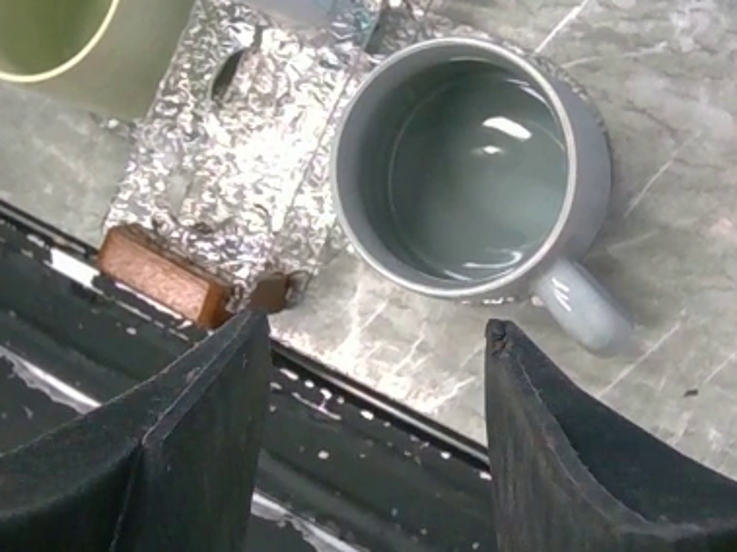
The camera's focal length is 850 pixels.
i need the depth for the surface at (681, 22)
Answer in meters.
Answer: approx. 0.348 meters
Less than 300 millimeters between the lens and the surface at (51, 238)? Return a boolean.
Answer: false
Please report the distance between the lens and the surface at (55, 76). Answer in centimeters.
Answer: approx. 33.9 centimeters
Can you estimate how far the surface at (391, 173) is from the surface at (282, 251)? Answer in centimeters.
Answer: approx. 5.6 centimeters
